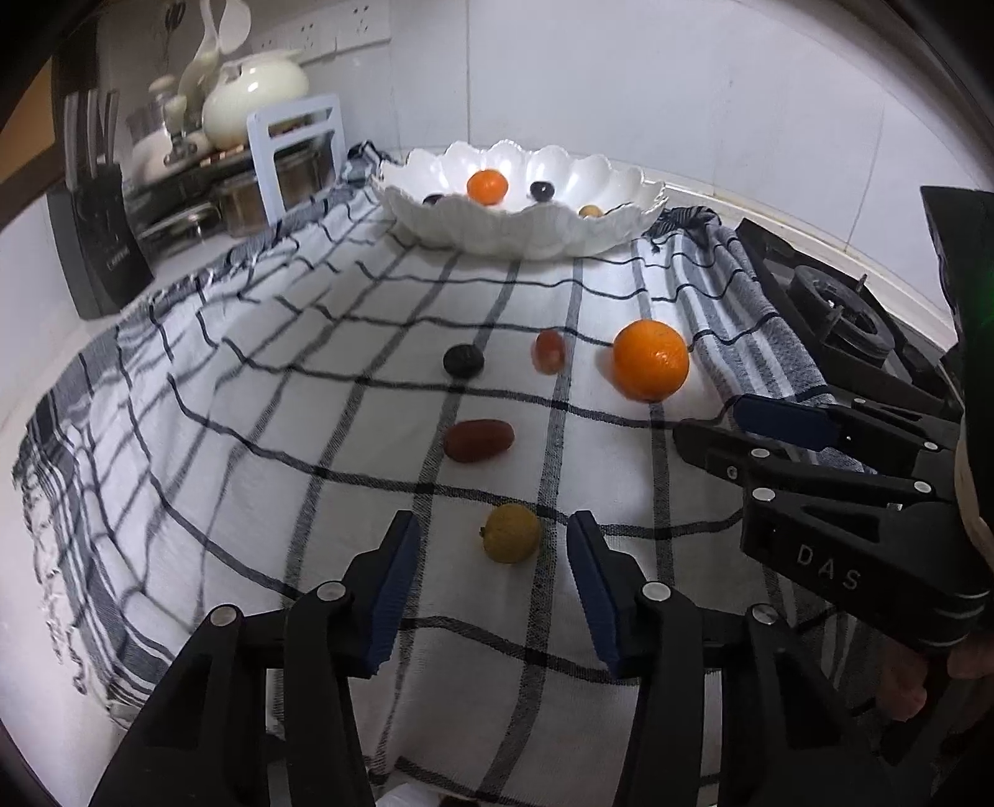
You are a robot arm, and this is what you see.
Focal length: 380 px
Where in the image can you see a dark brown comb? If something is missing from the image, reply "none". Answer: none
Give a pixel on the cloth, and its distance along the optical axis in metres. If something is missing from the image, reply "none". Answer: (311, 435), 0.18 meters
Does this frame include the small yellow fruit? Answer yes or no. Answer: Yes
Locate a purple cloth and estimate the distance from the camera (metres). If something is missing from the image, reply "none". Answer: none
